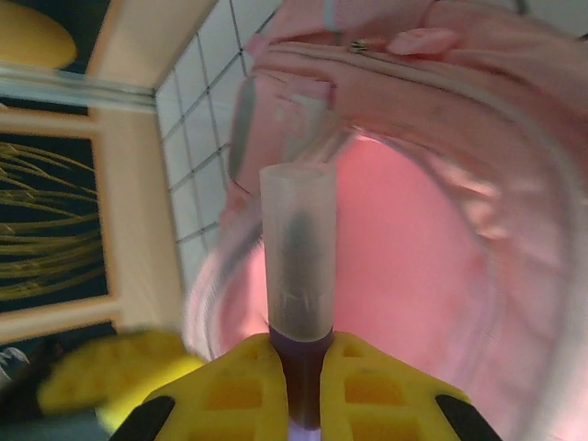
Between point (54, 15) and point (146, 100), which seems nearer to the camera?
point (54, 15)

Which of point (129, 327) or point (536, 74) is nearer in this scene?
point (536, 74)

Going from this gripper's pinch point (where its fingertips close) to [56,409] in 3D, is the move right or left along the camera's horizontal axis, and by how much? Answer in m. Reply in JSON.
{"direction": "left", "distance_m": 0.087}

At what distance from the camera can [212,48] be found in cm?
53.2

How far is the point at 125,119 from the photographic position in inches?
29.50

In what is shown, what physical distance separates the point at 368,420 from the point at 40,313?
2.283 ft

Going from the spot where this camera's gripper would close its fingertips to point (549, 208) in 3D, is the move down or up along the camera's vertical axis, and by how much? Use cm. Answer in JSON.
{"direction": "up", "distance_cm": 4.1}

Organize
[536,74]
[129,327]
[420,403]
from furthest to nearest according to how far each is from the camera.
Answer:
[129,327] → [536,74] → [420,403]

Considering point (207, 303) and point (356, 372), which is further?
point (207, 303)

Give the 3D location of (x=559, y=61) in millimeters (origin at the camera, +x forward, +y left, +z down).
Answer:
(161, -119, -73)

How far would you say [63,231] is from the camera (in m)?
0.638

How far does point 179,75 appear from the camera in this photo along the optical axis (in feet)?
2.057

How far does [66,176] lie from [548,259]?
735mm

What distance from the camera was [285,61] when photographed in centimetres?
30.1

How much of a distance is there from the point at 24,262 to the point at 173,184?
0.273 metres

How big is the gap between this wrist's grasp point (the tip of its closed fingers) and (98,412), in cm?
8.3

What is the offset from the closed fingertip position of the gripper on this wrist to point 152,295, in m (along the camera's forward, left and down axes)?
(0.609, 0.277, 0.103)

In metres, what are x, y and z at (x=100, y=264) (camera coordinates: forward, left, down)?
(0.662, 0.354, 0.073)

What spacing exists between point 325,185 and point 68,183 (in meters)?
0.725

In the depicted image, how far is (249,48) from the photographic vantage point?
1.514ft

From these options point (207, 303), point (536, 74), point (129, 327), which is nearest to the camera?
point (207, 303)

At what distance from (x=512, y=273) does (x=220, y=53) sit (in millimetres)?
483

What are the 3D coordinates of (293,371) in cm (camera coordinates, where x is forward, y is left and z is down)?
(7.8, 0.0, 3.2)

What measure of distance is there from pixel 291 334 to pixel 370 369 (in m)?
0.018

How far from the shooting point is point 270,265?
7.9 cm

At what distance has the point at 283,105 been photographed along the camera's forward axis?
11.91 inches

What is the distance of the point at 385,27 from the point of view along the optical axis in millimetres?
241
